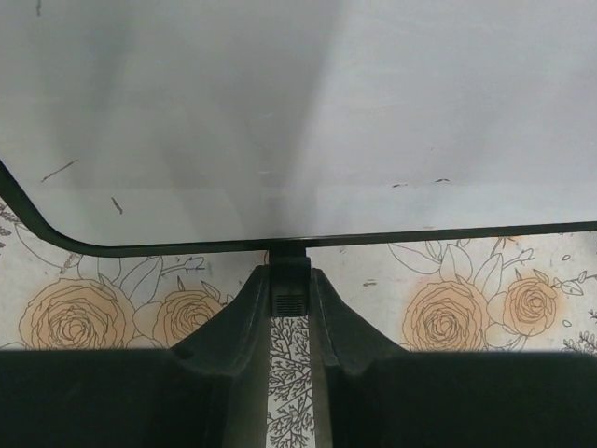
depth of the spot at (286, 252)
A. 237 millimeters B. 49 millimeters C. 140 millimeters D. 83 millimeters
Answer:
C. 140 millimeters
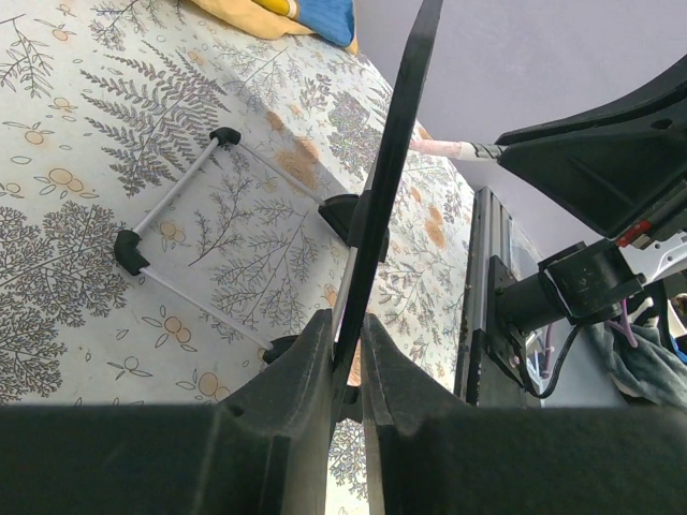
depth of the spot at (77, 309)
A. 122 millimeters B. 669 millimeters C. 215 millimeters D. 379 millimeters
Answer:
C. 215 millimeters
